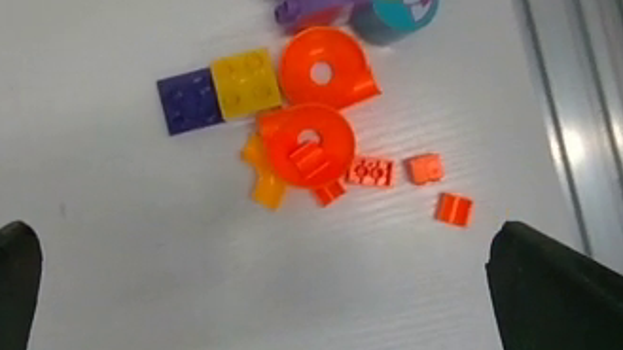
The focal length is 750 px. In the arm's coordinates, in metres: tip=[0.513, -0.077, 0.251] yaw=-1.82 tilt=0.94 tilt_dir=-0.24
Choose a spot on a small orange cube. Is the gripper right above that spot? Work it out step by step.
Small orange cube: pixel (425, 169)
Spot straight below the gripper: (275, 210)
Offset right in the picture ≈ 0.080 m
Offset up in the picture ≈ 0.021 m
Picture right, in the arm's axes = (cos(yaw), sin(yaw)) = (cos(-1.82), sin(-1.82)) = (-0.247, -0.969)
Picture up, in the arm's axes = (-sin(yaw), cos(yaw)) = (0.969, -0.247)
Move = offset right × picture right + offset up × picture up = 0.080 × (-0.247, -0.969) + 0.021 × (0.969, -0.247) = (0.001, -0.083) m
New position = tip + move = (0.513, -0.077) + (0.001, -0.083) = (0.514, -0.160) m
Length of the move = √(0.001² + (-0.083)²) = 0.083 m
Lined up (within 0.02 m)? 0.083 ≥ 0.02, so no
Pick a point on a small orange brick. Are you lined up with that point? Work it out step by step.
Small orange brick: pixel (455, 210)
Spot straight below the gripper: (275, 210)
Offset right in the picture ≈ 0.097 m
Offset up in the picture ≈ -0.001 m
Picture right, in the arm's axes = (cos(yaw), sin(yaw)) = (cos(-1.82), sin(-1.82)) = (-0.247, -0.969)
Picture up, in the arm's axes = (-sin(yaw), cos(yaw)) = (0.969, -0.247)
Move = offset right × picture right + offset up × picture up = 0.097 × (-0.247, -0.969) + (-0.001) × (0.969, -0.247) = (-0.025, -0.094) m
New position = tip + move = (0.513, -0.077) + (-0.025, -0.094) = (0.488, -0.171) m
Length of the move = √((-0.025)² + (-0.094)²) = 0.097 m
Lined up (within 0.02 m)? 0.097 ≥ 0.02, so no
